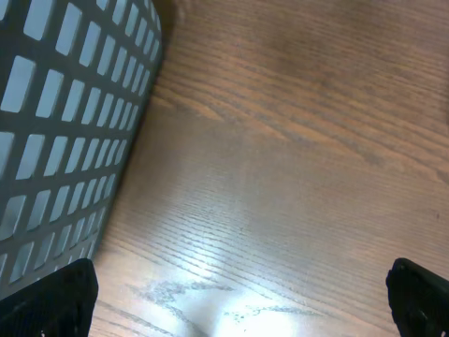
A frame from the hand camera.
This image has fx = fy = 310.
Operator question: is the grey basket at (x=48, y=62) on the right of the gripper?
no
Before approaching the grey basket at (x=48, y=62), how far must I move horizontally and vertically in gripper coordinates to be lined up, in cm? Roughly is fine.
10 cm to the left, 5 cm up
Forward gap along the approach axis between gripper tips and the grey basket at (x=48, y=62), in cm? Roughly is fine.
10 cm
